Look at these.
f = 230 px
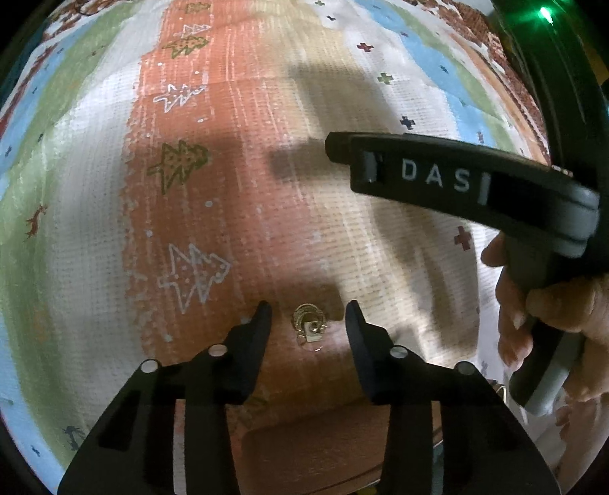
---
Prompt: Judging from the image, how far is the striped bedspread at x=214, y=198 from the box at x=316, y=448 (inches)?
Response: 5.9 in

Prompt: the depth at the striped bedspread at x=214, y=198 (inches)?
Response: 4.9 in

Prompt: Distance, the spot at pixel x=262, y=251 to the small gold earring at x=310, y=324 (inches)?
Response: 1.9 in

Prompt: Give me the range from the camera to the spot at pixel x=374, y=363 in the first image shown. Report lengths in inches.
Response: 2.9 in

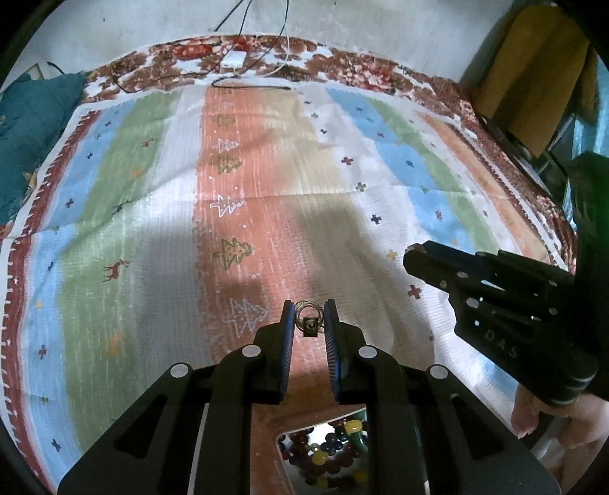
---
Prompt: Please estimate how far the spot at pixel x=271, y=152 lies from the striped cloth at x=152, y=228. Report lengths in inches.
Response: 8.1 in

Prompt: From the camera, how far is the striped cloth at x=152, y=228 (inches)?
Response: 9.0 in

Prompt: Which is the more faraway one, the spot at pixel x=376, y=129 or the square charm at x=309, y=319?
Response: The spot at pixel x=376, y=129

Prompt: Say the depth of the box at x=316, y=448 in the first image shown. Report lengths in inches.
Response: 3.6 in

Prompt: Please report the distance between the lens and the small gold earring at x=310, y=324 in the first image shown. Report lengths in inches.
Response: 5.0 in

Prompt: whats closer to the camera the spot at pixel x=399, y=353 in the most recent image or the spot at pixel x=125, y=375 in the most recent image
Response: The spot at pixel x=125, y=375 in the most recent image

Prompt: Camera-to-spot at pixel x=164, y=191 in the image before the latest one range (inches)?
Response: 4.6 in

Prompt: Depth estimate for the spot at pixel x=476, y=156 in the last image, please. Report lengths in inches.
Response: 24.5 in

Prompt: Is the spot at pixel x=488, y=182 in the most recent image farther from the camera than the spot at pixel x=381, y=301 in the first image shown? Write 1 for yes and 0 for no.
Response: 1

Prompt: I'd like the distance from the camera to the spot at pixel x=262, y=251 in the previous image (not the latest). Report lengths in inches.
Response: 5.0 in

